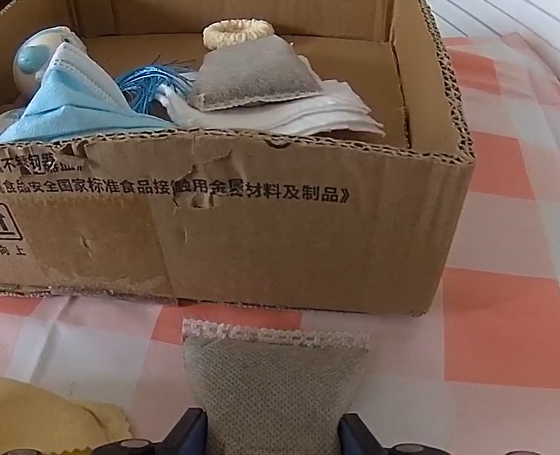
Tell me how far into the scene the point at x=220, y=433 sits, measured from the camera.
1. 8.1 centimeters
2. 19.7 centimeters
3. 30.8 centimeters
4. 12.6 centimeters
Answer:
4
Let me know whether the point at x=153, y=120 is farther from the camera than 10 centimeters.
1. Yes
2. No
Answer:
1
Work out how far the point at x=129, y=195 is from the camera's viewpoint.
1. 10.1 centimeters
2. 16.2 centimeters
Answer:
2
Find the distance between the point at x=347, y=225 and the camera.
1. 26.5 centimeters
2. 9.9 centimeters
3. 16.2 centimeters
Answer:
3
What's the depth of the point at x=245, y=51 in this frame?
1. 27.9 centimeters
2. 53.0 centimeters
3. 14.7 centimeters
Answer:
1
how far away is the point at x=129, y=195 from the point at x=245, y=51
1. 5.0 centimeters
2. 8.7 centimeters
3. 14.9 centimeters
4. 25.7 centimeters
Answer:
3
